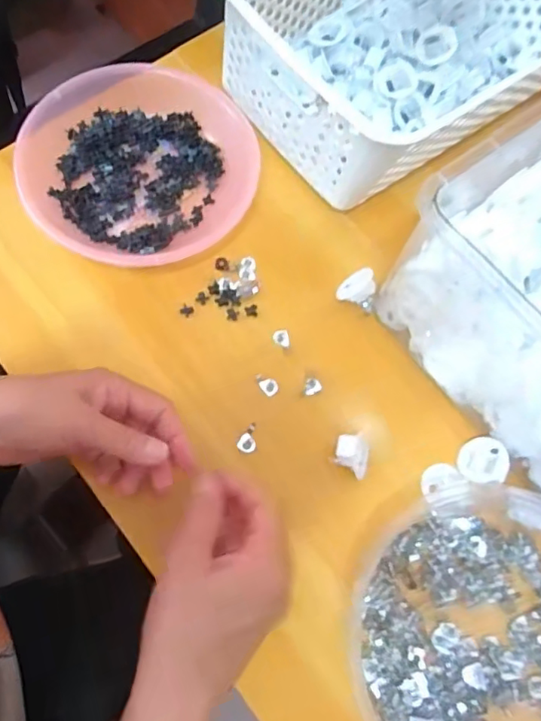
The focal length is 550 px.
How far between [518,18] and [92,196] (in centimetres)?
44.1

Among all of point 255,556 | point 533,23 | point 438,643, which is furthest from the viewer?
point 533,23

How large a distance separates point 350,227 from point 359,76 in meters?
0.15

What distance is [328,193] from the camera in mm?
466

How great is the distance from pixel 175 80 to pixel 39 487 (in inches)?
23.64

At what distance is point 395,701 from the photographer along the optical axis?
375 mm

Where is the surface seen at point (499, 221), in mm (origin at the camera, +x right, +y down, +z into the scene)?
(156, -106, 436)

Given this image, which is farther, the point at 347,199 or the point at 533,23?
the point at 533,23

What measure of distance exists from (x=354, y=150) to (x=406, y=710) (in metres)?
0.36

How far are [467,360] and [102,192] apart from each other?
30.5 centimetres

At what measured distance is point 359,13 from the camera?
51.9cm

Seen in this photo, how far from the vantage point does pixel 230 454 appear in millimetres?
402

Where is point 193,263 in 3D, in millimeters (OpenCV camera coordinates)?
(-68, -82, 436)

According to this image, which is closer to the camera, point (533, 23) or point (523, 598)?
point (523, 598)

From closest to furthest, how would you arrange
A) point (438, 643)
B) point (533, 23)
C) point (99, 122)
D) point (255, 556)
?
point (255, 556)
point (438, 643)
point (99, 122)
point (533, 23)

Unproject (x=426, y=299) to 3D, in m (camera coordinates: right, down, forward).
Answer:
(0.095, -0.045, 0.395)

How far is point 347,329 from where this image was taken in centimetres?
44.9

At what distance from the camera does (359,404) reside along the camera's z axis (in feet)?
1.42

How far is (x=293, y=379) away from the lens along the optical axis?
1.404ft

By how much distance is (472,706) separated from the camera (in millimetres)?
386

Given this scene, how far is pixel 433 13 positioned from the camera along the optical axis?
548 mm

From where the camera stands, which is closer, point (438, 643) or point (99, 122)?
point (438, 643)

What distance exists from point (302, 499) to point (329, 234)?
21.6cm
